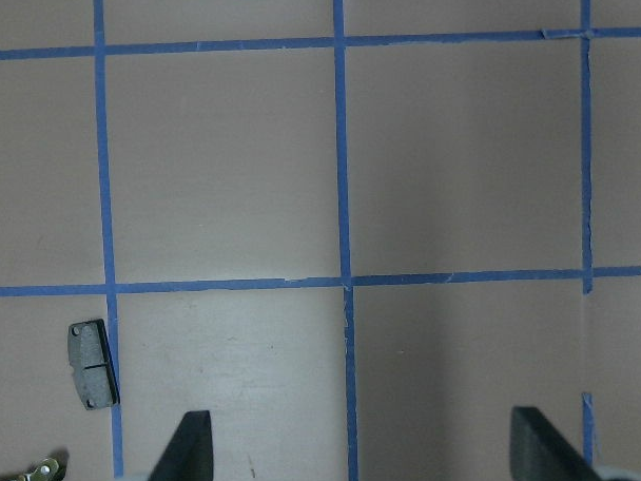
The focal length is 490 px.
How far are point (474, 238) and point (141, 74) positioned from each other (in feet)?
1.225

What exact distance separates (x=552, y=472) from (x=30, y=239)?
0.520m

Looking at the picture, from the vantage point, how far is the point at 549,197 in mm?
492

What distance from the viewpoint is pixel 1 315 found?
49.9cm

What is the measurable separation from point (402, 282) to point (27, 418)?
0.410m

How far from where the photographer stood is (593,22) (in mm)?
486

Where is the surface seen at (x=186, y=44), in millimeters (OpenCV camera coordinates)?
(-134, -195, 490)

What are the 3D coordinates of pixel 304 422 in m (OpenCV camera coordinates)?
(-0.017, 0.187, 0.500)

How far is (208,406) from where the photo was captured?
0.500 meters

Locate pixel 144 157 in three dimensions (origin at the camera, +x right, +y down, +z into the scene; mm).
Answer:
(-177, -83, 494)

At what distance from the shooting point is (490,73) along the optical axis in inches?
19.24

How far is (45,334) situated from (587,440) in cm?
56.6

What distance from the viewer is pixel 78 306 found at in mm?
498

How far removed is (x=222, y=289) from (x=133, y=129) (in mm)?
185

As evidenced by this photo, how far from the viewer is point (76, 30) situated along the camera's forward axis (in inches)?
19.29

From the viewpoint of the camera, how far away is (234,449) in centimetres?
50.2

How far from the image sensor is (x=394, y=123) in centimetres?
49.1

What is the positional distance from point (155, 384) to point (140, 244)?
0.144 meters
